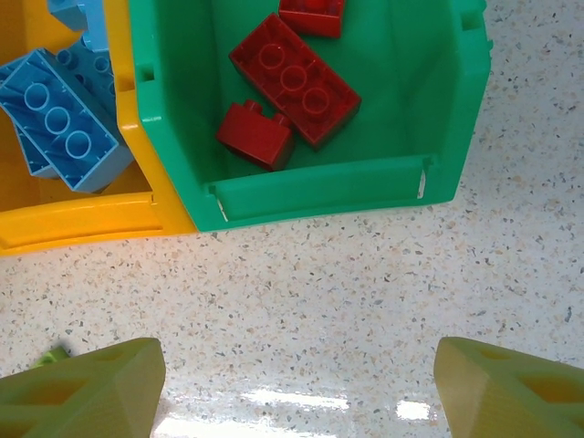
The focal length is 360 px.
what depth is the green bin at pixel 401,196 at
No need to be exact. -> Looks like 16 centimeters.
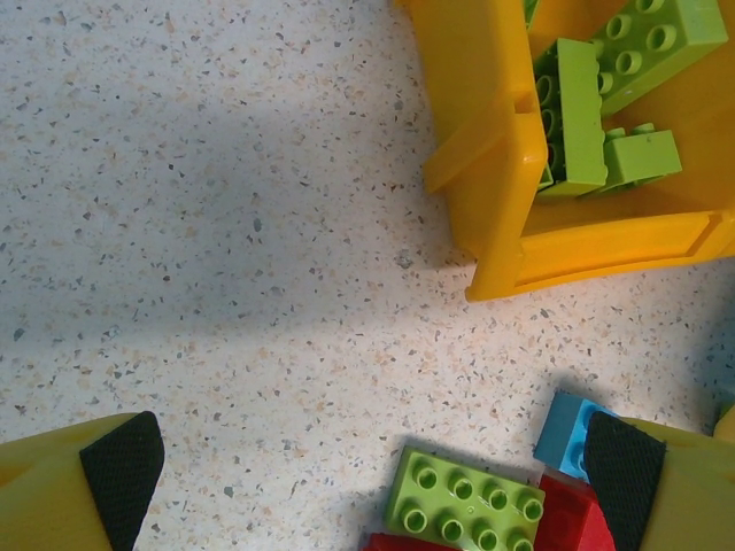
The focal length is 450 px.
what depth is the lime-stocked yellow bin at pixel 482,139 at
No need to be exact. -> Looks like 14 centimeters.
